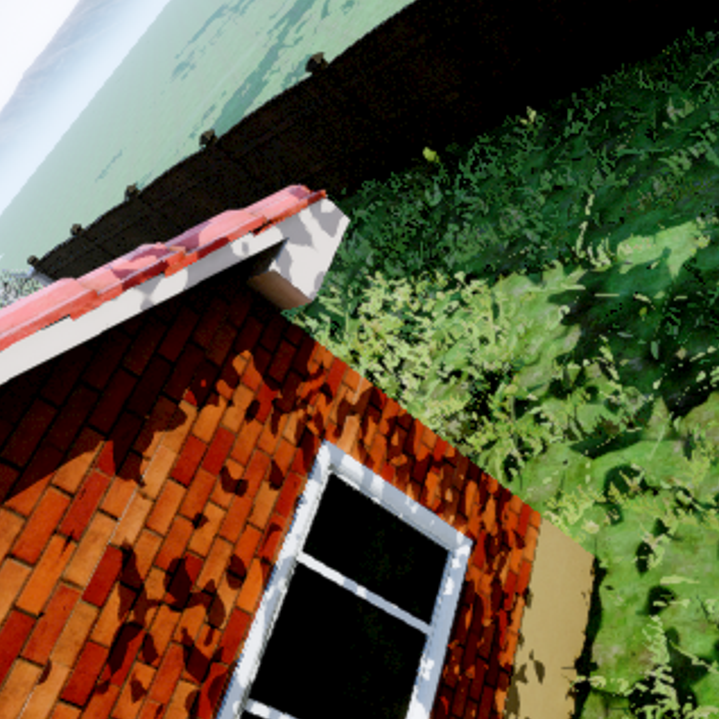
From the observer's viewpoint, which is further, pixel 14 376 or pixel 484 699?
pixel 484 699

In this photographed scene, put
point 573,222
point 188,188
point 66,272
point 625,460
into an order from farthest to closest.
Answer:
point 66,272
point 188,188
point 573,222
point 625,460

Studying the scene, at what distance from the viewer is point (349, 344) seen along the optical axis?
34.0 ft

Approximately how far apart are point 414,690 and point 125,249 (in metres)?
15.9

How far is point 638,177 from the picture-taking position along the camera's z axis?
8.08m

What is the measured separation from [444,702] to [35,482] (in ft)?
9.38

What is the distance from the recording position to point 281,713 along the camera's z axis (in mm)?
3888

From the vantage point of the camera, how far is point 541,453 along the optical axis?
274 inches

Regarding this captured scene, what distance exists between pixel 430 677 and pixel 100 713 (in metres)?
2.05

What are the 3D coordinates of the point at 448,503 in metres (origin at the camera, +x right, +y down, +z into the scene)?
(0.59, 0.93, 4.93)

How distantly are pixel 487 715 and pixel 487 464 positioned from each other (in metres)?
2.81

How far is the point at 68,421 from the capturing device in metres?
3.32

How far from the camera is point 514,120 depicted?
1077 cm

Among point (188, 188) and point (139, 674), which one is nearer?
point (139, 674)

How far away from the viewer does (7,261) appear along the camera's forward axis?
164 ft

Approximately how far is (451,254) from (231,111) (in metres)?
18.5

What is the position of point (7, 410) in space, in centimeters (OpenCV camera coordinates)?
(-151, 20, 315)

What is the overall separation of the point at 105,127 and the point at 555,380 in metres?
58.4

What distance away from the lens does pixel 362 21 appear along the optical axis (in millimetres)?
20105

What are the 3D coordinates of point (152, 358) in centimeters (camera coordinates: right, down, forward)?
(-103, -2, 363)

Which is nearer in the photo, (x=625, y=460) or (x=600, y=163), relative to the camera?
(x=625, y=460)

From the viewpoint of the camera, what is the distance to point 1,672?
9.96 ft

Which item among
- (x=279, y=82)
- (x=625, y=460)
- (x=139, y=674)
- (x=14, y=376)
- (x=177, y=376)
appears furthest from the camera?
(x=279, y=82)
